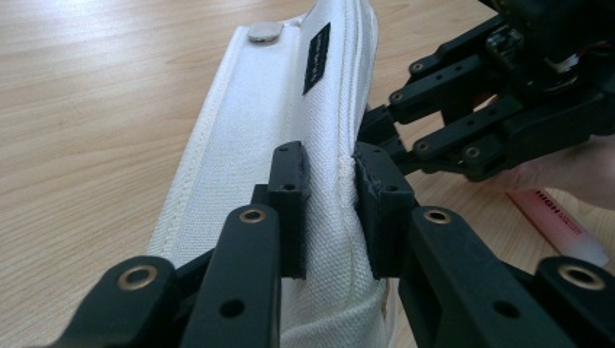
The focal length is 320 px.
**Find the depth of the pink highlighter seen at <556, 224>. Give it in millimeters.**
~218 mm

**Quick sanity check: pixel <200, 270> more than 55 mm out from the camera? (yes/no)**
yes

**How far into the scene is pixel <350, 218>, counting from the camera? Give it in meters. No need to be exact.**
~0.09 m

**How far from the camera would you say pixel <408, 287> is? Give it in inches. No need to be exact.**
~3 in

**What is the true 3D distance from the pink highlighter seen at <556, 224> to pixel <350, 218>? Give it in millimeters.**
~206 mm

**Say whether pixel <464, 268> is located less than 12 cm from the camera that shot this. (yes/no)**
yes

